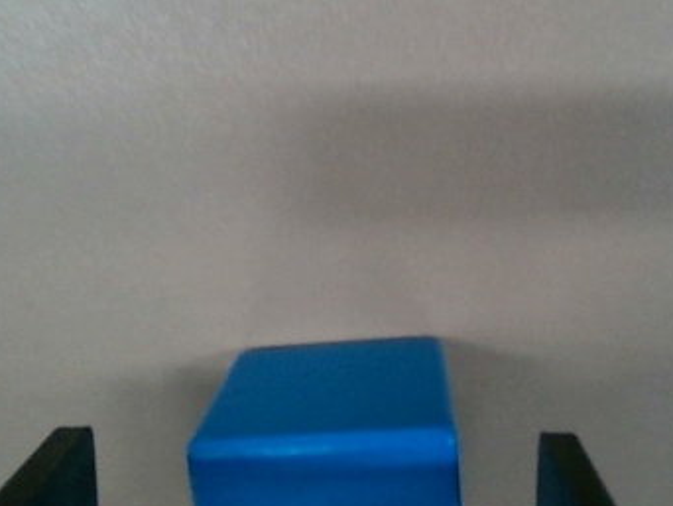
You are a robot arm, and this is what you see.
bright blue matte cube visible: Yes
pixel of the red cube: Not visible
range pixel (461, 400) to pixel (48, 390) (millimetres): 103
